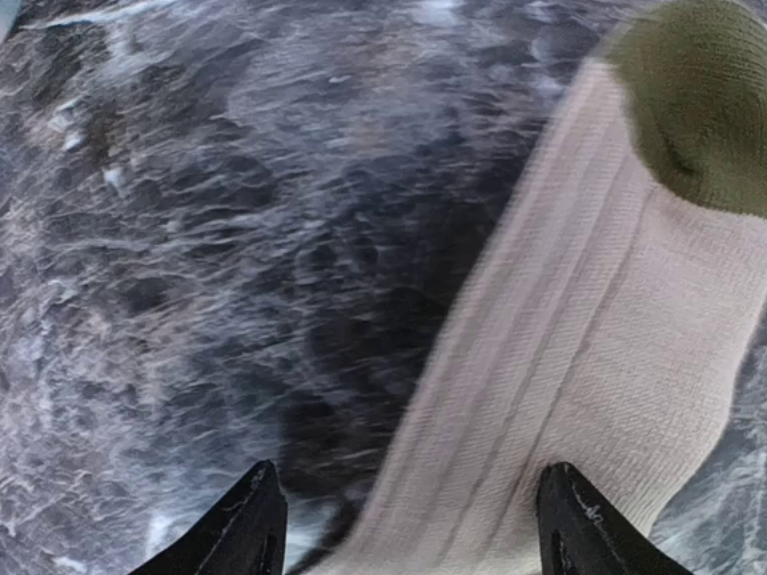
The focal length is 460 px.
Operator: Is the sock at pixel column 593, row 342 still farther away than 1.4 in along the line the tool tip is pointing? Return a boolean.
Robot: false
Operator: Do you need to move left to be aligned with the sock at pixel column 593, row 342? Return a boolean.
Robot: false
